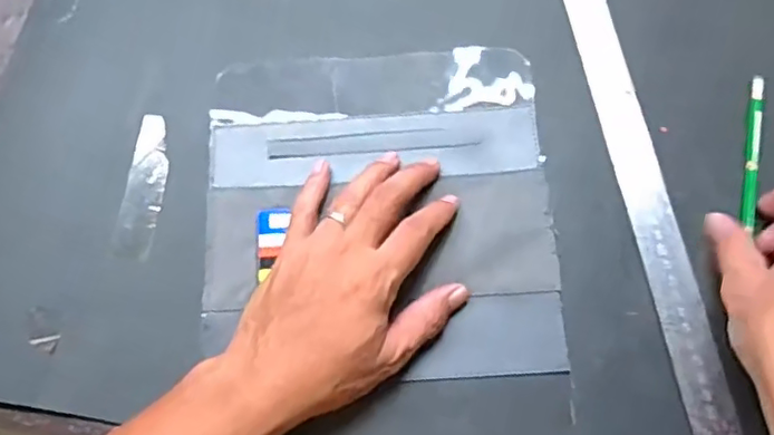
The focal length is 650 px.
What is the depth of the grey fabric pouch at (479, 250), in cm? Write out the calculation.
Edges: (206, 220), (554, 220)
Actual size ~ 22.6 cm
Size in pixels = 554 - 206 = 348 px
Depth = focal length * actual size / size in pixels = 650 * 22.6 / 348 = 42.2 cm
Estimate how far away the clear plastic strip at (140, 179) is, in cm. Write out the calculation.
Edges: (162, 116), (125, 258)
Actual size ~ 9.7 cm
Size in pixels = sqrt((162 - 125)**2 + (258 - 116)**2) = 147 px
Depth = focal length * actual size / size in pixels = 650 * 9.7 / 147 = 42.9 cm
